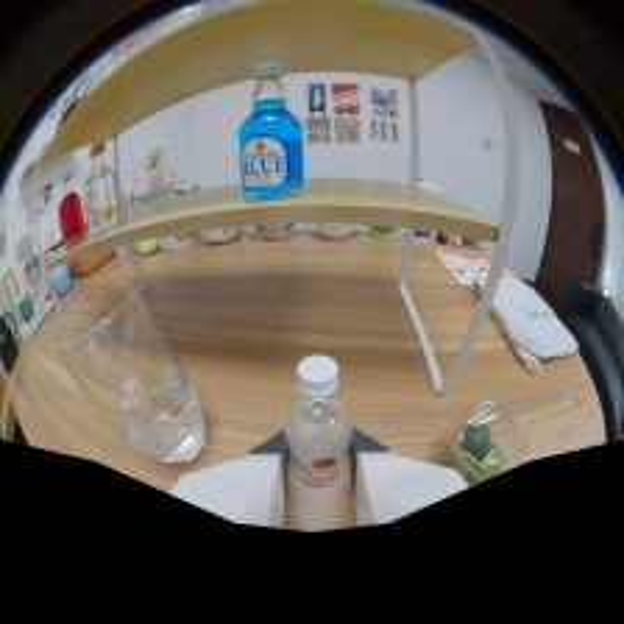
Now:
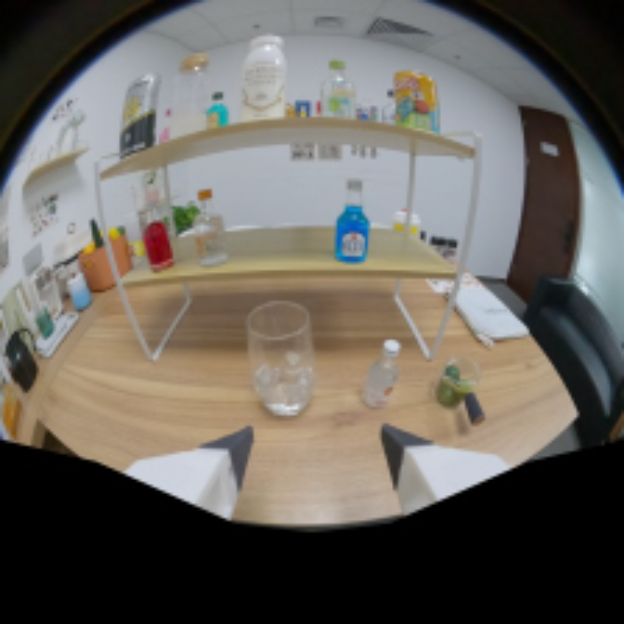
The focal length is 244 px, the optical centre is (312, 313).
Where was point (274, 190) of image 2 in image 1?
hidden
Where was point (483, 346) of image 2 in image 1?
[526, 370]
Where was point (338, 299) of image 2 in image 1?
[315, 286]
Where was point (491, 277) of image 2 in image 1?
[519, 278]
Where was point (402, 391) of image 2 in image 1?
hidden
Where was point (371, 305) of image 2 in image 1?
[363, 296]
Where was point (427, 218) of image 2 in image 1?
hidden
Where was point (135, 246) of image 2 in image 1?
hidden
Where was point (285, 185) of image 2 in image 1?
hidden
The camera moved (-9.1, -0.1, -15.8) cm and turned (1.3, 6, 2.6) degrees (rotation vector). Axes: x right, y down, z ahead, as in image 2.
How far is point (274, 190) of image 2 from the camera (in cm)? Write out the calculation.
In image 1: hidden, so can't triangulate
Estimated depth ≈ 184.0 cm
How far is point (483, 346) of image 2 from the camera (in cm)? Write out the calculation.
In image 1: (526, 370)
Lens distortion: too large to triangulate
Estimated depth ≈ 38.5 cm
